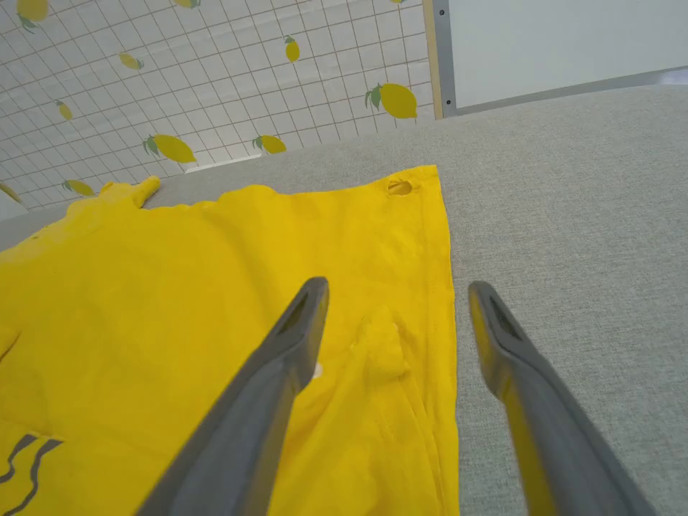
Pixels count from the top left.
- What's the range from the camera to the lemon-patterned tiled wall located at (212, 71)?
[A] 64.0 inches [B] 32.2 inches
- [B]
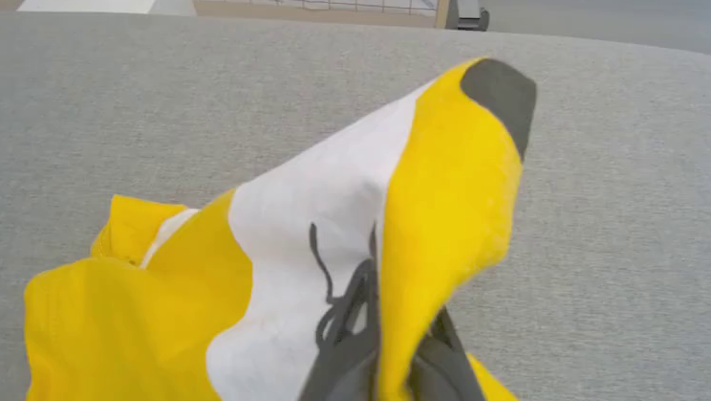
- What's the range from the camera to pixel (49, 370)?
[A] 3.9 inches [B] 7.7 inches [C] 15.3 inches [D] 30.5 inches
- [B]
